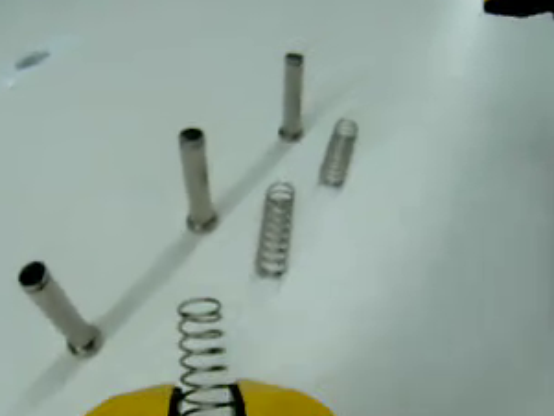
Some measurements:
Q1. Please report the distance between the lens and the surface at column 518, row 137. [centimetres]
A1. 28.1

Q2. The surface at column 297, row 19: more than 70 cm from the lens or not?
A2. No.

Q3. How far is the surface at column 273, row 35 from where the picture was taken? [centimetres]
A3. 37.3

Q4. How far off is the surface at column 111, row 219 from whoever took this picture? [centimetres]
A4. 20.4

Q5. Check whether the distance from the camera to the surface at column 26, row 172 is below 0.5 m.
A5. Yes.

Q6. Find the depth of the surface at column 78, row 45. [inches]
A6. 14.5

